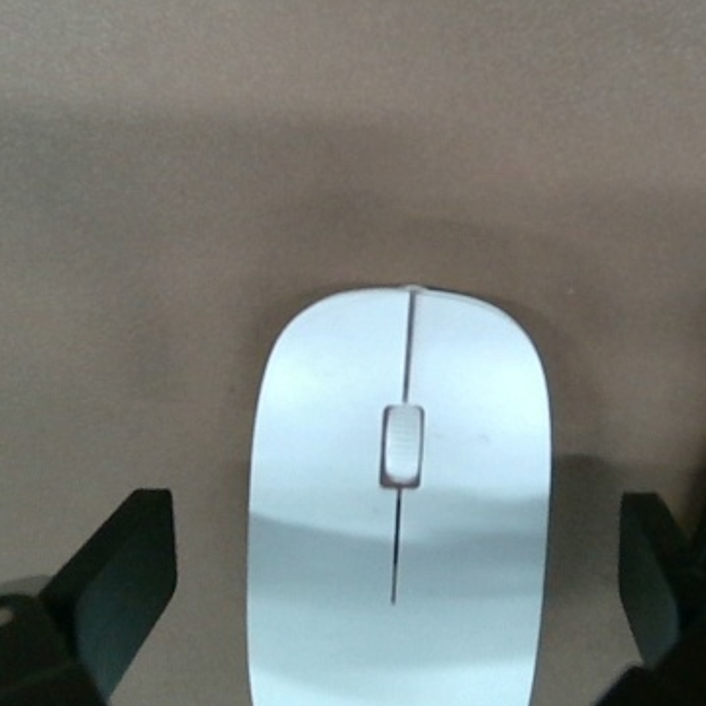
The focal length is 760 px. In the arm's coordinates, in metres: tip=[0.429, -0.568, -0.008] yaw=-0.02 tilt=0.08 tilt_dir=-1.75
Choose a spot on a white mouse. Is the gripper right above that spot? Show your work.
White mouse: at (403, 504)
Where the gripper would land: (397, 541)
Gap right in the image ≈ 0.004 m
Gap up in the image ≈ 0.021 m
Image right, in the arm's axes = (cos(yaw), sin(yaw)) = (cos(-0.02), sin(-0.02)) = (1.000, -0.020)
Image up, in the arm's axes = (-sin(yaw), cos(yaw)) = (0.020, 1.000)
Move = gap right × image right + gap up × image up = 0.004 × (1.000, -0.020) + 0.021 × (0.020, 1.000) = (0.004, 0.021) m
Target = tip + move = (0.429, -0.568) + (0.004, 0.021) = (0.433, -0.547) m
Distance to move = √(0.004² + 0.021²) = 0.021 m
Lined up (within 0.02 m)? 0.021 ≥ 0.02, so no
